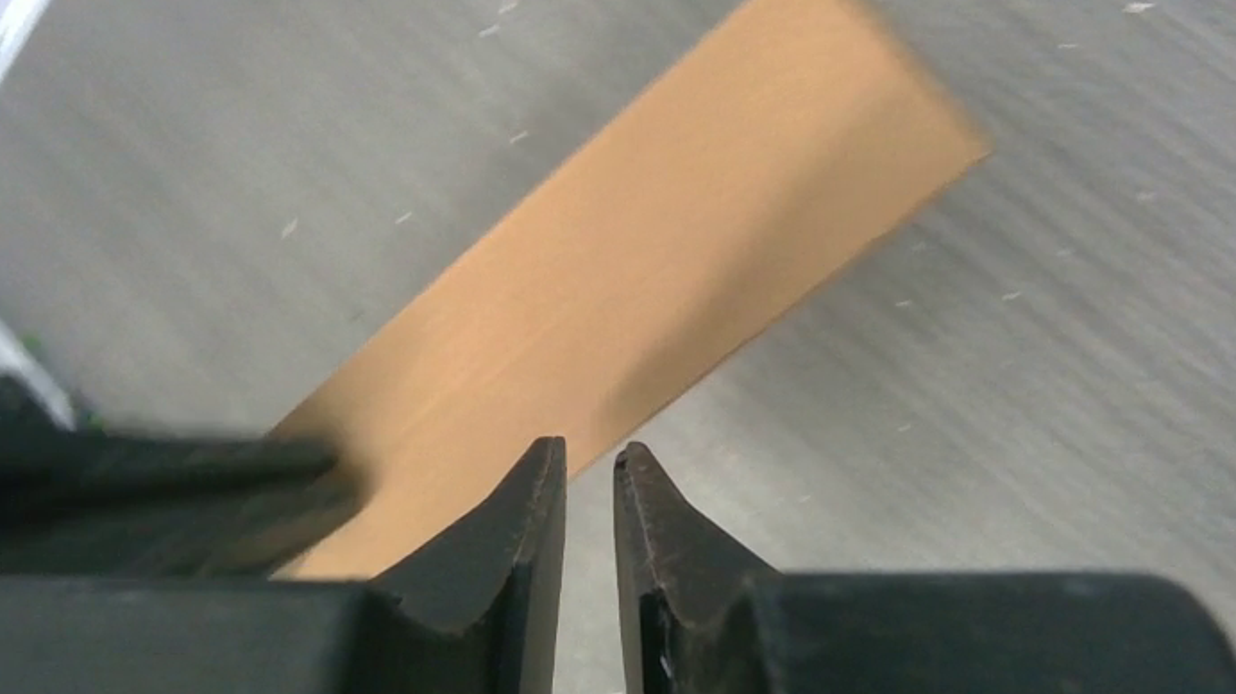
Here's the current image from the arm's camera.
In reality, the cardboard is 6 cm wide.
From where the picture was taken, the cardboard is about 17 cm away.
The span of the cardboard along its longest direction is 16 cm.
